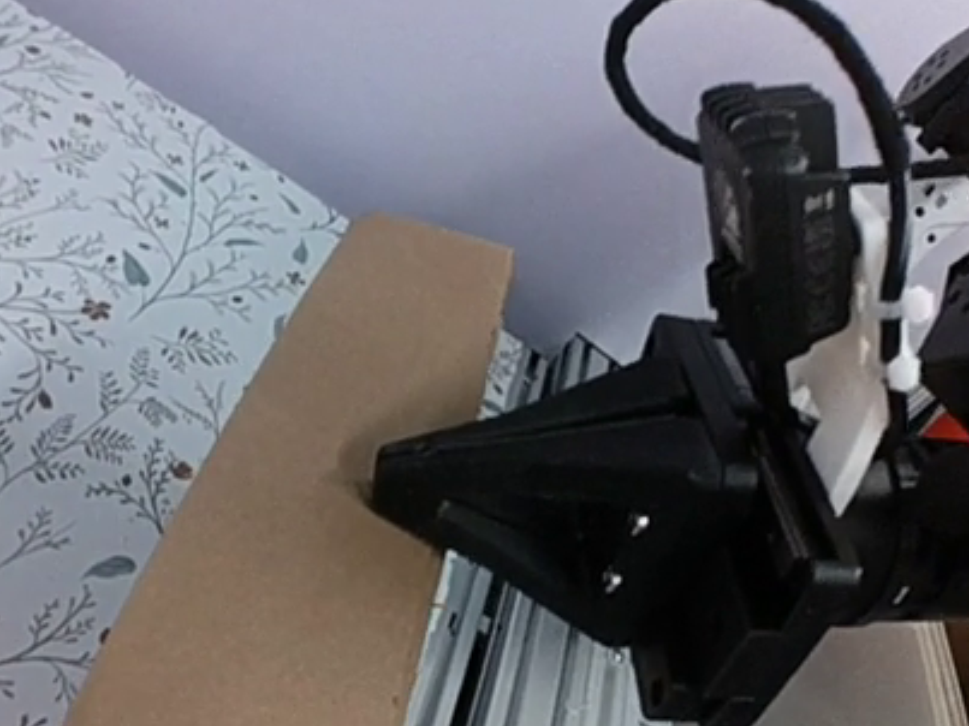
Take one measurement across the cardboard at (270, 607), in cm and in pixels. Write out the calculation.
Real span ≈ 6.0 cm
Edges: (154, 553), (411, 674)
Span in pixels = √((411 − 154)² + (674 − 553)²) = 284 px
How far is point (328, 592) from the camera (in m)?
0.176
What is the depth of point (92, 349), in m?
0.425
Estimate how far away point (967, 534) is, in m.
0.183
